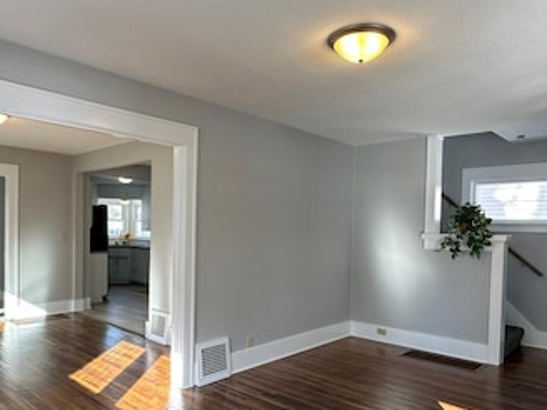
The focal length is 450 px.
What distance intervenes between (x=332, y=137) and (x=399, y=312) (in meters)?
2.22

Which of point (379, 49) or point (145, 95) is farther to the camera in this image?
point (145, 95)

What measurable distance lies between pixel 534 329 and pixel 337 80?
4113 millimetres

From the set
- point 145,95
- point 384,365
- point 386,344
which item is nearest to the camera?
point 145,95

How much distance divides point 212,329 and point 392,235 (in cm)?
262

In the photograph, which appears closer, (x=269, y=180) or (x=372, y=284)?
(x=269, y=180)

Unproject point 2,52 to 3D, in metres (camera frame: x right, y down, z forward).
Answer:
(-1.63, -0.91, 2.74)

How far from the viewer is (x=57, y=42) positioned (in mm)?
2755

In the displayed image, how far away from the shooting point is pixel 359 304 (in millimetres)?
5740

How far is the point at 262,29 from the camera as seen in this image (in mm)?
2558

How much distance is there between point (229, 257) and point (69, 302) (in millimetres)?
3921

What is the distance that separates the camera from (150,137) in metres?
3.52

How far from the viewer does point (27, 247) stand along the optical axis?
6465mm

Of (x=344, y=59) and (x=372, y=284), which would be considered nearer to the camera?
(x=344, y=59)

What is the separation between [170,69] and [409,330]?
3954 mm

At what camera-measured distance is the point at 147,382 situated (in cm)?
380

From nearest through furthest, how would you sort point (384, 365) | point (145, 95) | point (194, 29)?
point (194, 29) → point (145, 95) → point (384, 365)

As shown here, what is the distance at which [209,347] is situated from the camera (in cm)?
388

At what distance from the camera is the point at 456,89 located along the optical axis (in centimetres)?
355

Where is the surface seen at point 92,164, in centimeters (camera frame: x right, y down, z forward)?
(-269, -59, 667)

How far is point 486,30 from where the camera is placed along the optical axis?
8.46 ft

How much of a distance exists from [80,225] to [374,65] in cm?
546

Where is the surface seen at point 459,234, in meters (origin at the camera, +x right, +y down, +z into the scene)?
(1.96, 0.33, 4.92)
